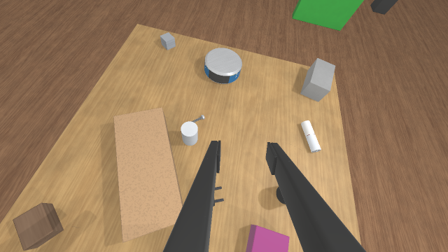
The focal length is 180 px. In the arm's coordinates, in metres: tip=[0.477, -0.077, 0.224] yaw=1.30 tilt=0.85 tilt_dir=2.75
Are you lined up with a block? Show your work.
Block: at (38, 225)
Where the gripper would land if lowered straight down: (215, 188)
Offset right in the image ≈ -0.229 m
Offset up in the image ≈ -0.060 m
Image right, in the arm's axes = (cos(yaw), sin(yaw)) = (cos(1.30), sin(1.30)) = (0.267, 0.964)
Image up, in the arm's axes = (-sin(yaw), cos(yaw)) = (-0.964, 0.267)
Move = offset right × image right + offset up × image up = -0.229 × (0.267, 0.964) + (-0.060) × (-0.964, 0.267) = (-0.003, -0.237) m
Target = tip + move = (0.477, -0.077) + (-0.003, -0.237) = (0.474, -0.314) m
Length of the move = √((-0.003)² + (-0.237)²) = 0.237 m
Lined up (within 0.02 m)? 0.237 ≥ 0.02, so no
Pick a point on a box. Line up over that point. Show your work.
Box: at (145, 173)
Where the gripper would land if lowered straight down: (215, 188)
Offset right in the image ≈ -0.107 m
Offset up in the image ≈ 0.012 m
Image right, in the arm's axes = (cos(yaw), sin(yaw)) = (cos(1.30), sin(1.30)) = (0.267, 0.964)
Image up, in the arm's axes = (-sin(yaw), cos(yaw)) = (-0.964, 0.267)
Move = offset right × image right + offset up × image up = -0.107 × (0.267, 0.964) + 0.012 × (-0.964, 0.267) = (-0.040, -0.100) m
Target = tip + move = (0.477, -0.077) + (-0.040, -0.100) = (0.437, -0.177) m
Length of the move = √((-0.040)² + (-0.100)²) = 0.108 m
Already lined up (within 0.02 m)? 0.108 ≥ 0.02, so no
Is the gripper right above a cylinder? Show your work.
Cylinder: at (190, 133)
Where the gripper would land if lowered straight down: (215, 188)
Offset right in the image ≈ -0.051 m
Offset up in the image ≈ 0.081 m
Image right, in the arm's axes = (cos(yaw), sin(yaw)) = (cos(1.30), sin(1.30)) = (0.267, 0.964)
Image up, in the arm's axes = (-sin(yaw), cos(yaw)) = (-0.964, 0.267)
Move = offset right × image right + offset up × image up = -0.051 × (0.267, 0.964) + 0.081 × (-0.964, 0.267) = (-0.092, -0.028) m
Target = tip + move = (0.477, -0.077) + (-0.092, -0.028) = (0.385, -0.105) m
Length of the move = √((-0.092)² + (-0.028)²) = 0.096 m
Lined up (within 0.02 m)? 0.096 ≥ 0.02, so no
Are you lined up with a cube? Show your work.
Cube: at (168, 40)
Where the gripper would land if lowered straight down: (215, 188)
Offset right in the image ≈ -0.131 m
Offset up in the image ≈ 0.321 m
Image right, in the arm's axes = (cos(yaw), sin(yaw)) = (cos(1.30), sin(1.30)) = (0.267, 0.964)
Image up, in the arm's axes = (-sin(yaw), cos(yaw)) = (-0.964, 0.267)
Move = offset right × image right + offset up × image up = -0.131 × (0.267, 0.964) + 0.321 × (-0.964, 0.267) = (-0.344, -0.041) m
Target = tip + move = (0.477, -0.077) + (-0.344, -0.041) = (0.133, -0.118) m
Length of the move = √((-0.344)² + (-0.041)²) = 0.346 m
Lined up (within 0.02 m)? 0.346 ≥ 0.02, so no
